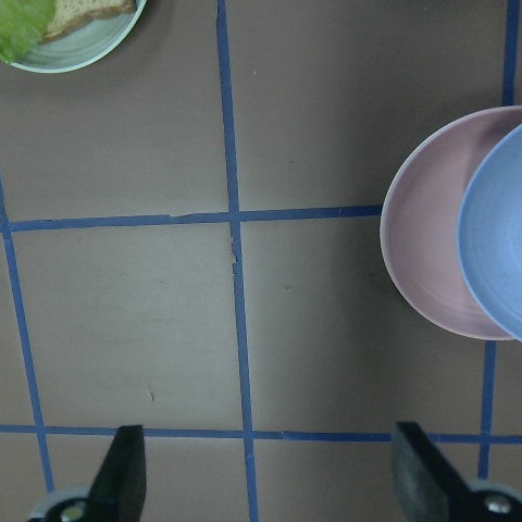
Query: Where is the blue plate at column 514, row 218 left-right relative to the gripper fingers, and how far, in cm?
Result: right by 24.1 centimetres
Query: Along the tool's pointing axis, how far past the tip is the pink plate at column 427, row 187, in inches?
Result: 11.8 inches
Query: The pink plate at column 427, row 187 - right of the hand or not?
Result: yes
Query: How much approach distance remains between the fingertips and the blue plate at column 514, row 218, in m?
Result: 0.298 metres
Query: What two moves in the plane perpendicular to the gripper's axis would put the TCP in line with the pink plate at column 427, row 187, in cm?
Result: right by 16.3 centimetres; up by 9.1 centimetres
